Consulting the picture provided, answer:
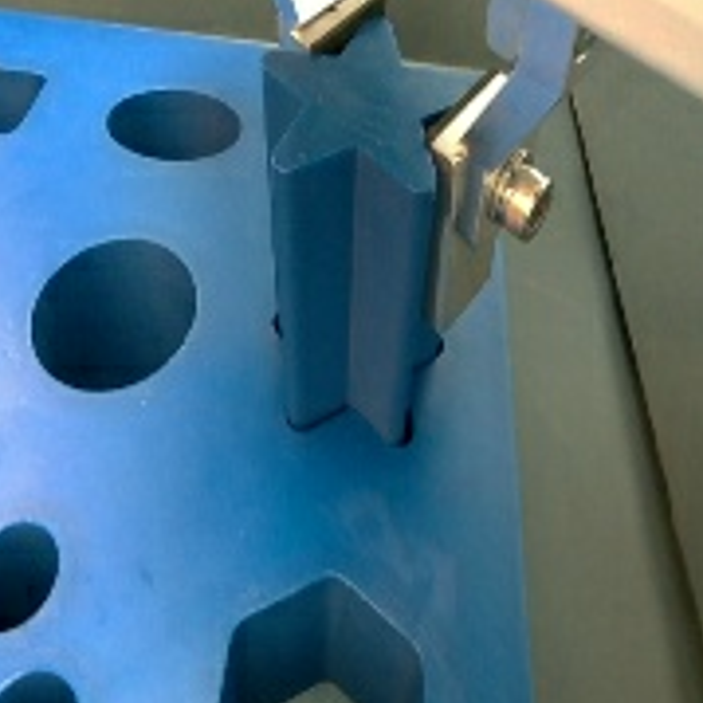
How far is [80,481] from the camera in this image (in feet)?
0.464

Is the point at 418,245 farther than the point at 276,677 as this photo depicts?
No

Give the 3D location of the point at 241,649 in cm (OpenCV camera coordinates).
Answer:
(-2.4, 4.9, 13.3)

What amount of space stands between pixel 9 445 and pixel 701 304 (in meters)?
0.220

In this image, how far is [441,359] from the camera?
0.170m

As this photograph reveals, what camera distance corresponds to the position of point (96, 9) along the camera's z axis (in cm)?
34.2

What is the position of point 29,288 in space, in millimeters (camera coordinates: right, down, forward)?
(-89, -13, 170)

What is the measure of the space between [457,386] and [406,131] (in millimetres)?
64

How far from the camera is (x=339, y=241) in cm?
12.2

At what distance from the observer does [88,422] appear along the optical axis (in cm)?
15.0

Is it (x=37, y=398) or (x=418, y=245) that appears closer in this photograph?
(x=418, y=245)

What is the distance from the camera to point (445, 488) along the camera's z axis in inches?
5.75

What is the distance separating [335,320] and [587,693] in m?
0.113

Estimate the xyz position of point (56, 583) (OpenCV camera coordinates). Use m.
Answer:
(-0.062, 0.037, 0.129)

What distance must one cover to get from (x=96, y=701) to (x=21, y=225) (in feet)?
0.369

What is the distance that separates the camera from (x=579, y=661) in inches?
6.96

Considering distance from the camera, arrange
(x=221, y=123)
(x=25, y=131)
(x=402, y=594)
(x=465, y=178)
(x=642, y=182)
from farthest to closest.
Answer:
(x=642, y=182) > (x=221, y=123) > (x=25, y=131) > (x=402, y=594) > (x=465, y=178)

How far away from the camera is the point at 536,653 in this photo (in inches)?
6.97

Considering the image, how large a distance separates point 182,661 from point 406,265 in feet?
0.243

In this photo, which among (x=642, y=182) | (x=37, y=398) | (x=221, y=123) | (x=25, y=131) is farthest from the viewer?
(x=642, y=182)

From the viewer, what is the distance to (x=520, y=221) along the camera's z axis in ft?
0.367

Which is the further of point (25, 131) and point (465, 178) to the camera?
point (25, 131)

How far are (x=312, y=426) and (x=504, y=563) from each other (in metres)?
0.051
